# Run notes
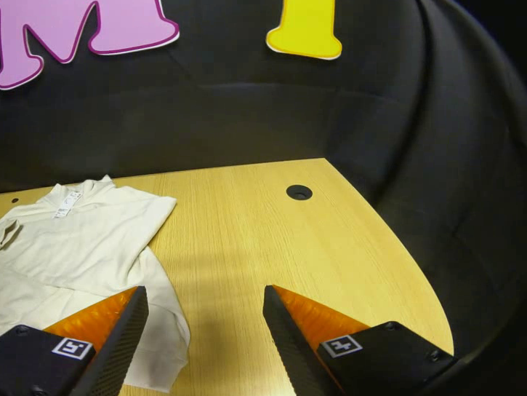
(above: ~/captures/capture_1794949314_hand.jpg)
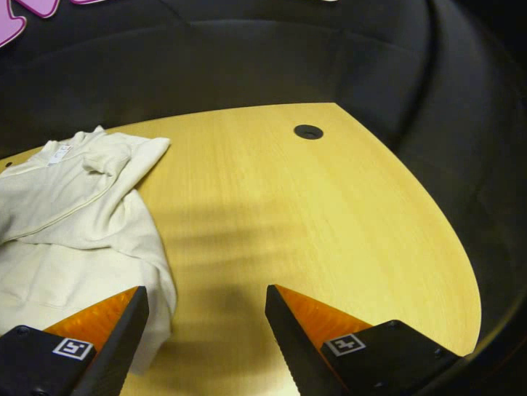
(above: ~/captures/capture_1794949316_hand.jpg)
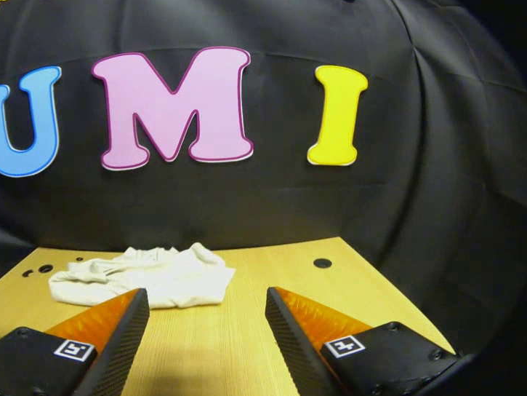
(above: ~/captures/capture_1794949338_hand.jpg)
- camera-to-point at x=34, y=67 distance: 267 mm.
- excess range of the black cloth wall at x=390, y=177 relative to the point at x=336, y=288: 213 mm.
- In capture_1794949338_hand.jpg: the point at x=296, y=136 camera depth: 595 mm.
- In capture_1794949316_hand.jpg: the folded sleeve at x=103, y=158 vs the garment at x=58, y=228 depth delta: 59 mm.
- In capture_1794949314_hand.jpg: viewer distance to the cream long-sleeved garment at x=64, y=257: 268 mm.
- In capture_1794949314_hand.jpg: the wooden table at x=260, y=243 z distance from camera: 372 mm.
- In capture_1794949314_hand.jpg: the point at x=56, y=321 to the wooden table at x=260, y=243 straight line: 344 mm.
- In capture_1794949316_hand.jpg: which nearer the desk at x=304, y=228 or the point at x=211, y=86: The desk at x=304, y=228.
